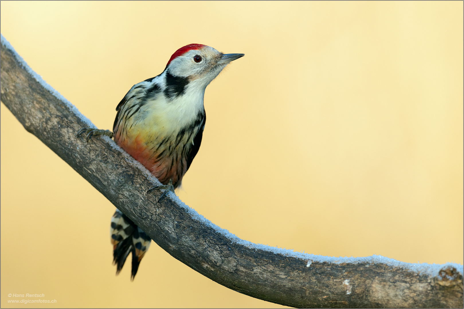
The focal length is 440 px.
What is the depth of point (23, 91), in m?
0.321
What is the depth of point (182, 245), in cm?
28.5
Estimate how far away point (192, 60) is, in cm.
34.4
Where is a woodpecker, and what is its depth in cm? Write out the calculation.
Location: (162, 131)
Edge pixels: (116, 272), (196, 44)
Size in the image = sqrt((196 - 116)**2 + (272 - 44)**2) = 242 px
Actual size ~ 19.0 cm
Distance = focal length * actual size / size in the image = 440 * 19.0 / 242 = 34.5 cm
